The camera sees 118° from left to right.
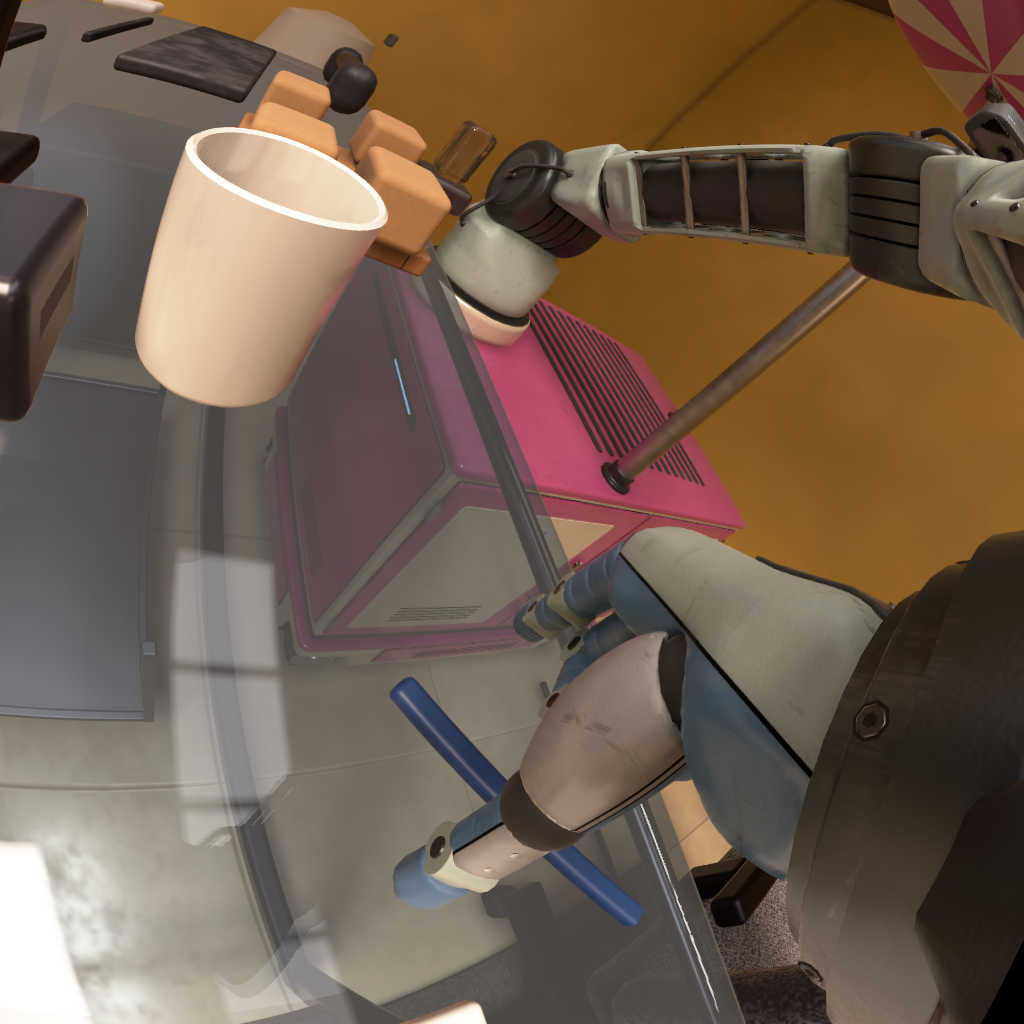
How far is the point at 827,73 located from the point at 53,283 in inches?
109.53

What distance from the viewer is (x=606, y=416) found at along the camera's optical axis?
774 mm

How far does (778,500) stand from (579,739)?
5.789ft

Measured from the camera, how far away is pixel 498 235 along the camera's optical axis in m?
0.558

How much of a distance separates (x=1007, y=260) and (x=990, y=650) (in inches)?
8.65

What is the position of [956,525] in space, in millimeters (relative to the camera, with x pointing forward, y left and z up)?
(1101, -1364, -41)

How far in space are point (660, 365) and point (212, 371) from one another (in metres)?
2.053

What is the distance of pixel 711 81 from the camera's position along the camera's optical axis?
5.724 feet

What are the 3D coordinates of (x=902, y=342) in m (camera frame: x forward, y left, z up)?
(1.246, -1.310, 0.569)

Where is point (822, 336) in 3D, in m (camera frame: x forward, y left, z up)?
(1.469, -1.111, 0.628)

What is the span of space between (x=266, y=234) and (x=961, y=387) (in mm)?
1817

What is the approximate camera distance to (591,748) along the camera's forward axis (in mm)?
72

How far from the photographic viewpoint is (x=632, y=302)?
211.5 cm

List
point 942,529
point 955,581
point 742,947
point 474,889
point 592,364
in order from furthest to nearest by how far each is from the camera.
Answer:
point 942,529 > point 592,364 > point 742,947 > point 474,889 > point 955,581

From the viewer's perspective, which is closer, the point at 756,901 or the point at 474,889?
the point at 474,889

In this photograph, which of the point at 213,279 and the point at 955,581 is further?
the point at 213,279

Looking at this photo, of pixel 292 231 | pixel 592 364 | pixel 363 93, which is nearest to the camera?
pixel 292 231

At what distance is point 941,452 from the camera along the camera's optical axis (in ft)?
3.772

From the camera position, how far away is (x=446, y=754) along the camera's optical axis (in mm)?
153

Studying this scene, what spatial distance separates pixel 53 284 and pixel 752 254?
217.2 cm

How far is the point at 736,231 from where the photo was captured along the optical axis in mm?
403

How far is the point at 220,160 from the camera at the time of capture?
140mm
